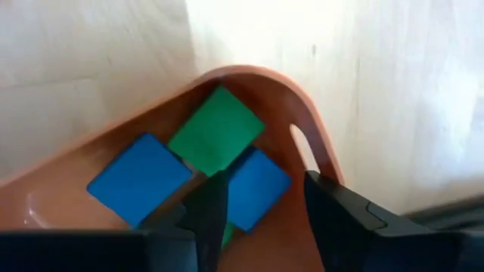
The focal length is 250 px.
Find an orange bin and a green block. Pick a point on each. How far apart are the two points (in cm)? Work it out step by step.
Orange bin: at (48, 201), depth ~ 12.5 cm
Green block: at (222, 128), depth ~ 11.5 cm
Difference across the image ~ 9.9 cm
Depth difference = 12.5 - 11.5 = 1.0 cm
Straight-line distance = sqrt(difference across the image**2 + depth difference**2) = sqrt(9.9**2 + 1.0**2) = 10.0 cm
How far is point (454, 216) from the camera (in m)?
0.186
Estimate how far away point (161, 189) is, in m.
0.118
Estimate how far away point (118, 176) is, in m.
0.112
